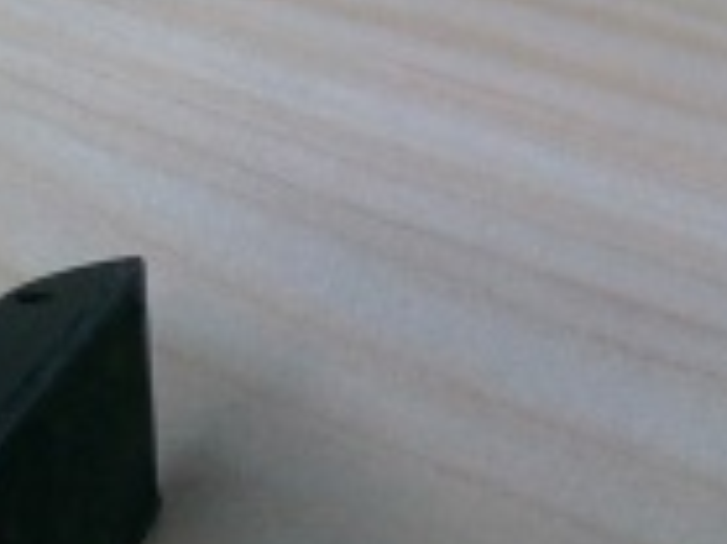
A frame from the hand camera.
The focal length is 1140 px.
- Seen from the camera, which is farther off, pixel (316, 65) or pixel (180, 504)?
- pixel (316, 65)
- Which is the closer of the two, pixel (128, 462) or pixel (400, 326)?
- pixel (128, 462)
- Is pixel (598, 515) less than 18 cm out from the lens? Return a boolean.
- true
